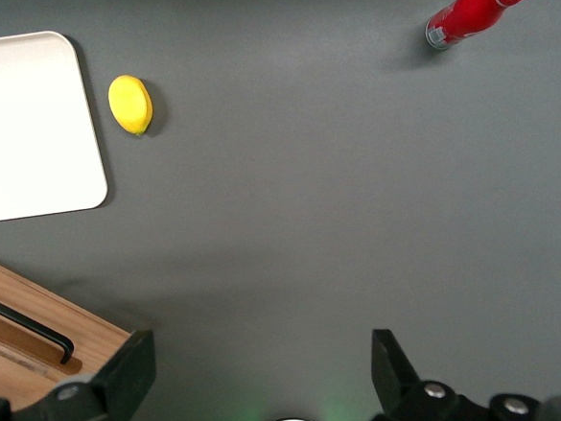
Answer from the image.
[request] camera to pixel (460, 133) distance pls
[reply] 23.2 in
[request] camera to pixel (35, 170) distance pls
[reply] 23.3 in
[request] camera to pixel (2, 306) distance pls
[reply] 20.2 in
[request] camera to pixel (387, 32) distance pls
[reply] 21.9 in
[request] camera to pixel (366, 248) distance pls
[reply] 24.8 in
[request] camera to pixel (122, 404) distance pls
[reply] 4.5 in
